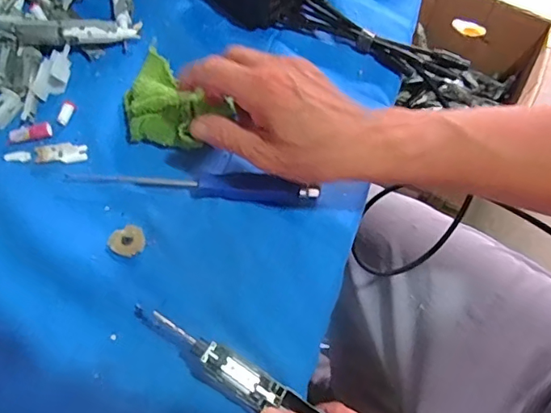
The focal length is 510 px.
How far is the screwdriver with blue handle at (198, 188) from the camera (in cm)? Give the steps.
Endpoints: (67, 175), (315, 202)
True size ≈ 18.9 cm
Size in the image = √((315 − 67)² + (202 − 175)²) = 249 px
Depth = focal length × true size ÷ size in the image = 510 × 18.9 ÷ 249 = 38.7 cm
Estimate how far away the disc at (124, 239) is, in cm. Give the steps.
Endpoints: (106, 242), (145, 242)
True size ≈ 2.8 cm
Size in the image = 145 − 106 = 39 px
Depth = focal length × true size ÷ size in the image = 510 × 2.8 ÷ 39 = 36.6 cm
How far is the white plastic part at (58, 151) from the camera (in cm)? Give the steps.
Endpoints: (34, 153), (87, 151)
True size ≈ 4.3 cm
Size in the image = √((87 − 34)² + (153 − 151)²) = 53 px
Depth = focal length × true size ÷ size in the image = 510 × 4.3 ÷ 53 = 41.4 cm
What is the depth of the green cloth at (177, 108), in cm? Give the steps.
Endpoints: (146, 58), (233, 117)
True size ≈ 8.4 cm
Size in the image = √((233 − 146)² + (117 − 58)²) = 105 px
Depth = focal length × true size ÷ size in the image = 510 × 8.4 ÷ 105 = 40.8 cm
